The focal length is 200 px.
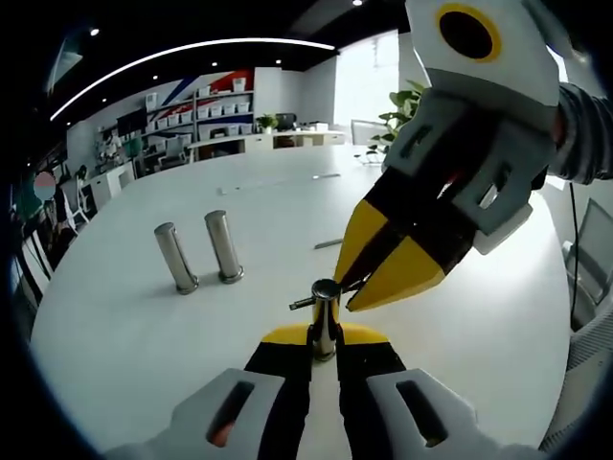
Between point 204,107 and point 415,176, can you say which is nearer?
point 415,176

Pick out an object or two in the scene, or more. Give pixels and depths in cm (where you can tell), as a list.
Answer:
- window (369, 80)
- ceiling strip light (194, 45)
- metal pin (326, 310): 9.1 cm
- cotter pin (302, 303)

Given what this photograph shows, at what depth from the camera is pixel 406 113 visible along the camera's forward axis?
0.638m

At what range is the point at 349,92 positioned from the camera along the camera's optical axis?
3282mm

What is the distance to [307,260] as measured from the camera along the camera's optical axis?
0.681 ft

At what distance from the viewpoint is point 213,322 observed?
0.439ft

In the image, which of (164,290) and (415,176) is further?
(164,290)

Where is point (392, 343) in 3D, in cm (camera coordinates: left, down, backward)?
(-5.2, 7.9, -12.5)

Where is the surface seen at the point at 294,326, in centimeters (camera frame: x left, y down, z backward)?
(1.3, 4.7, -9.6)

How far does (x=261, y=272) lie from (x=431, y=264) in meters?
0.158

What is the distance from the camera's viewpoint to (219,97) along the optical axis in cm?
362.9

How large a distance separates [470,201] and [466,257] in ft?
0.657

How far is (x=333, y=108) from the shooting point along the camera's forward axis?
383.2 centimetres

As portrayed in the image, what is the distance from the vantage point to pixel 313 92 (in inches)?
167.38

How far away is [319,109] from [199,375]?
5.205 metres

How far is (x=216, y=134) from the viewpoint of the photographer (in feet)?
12.812

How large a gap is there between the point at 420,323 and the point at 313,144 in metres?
3.549
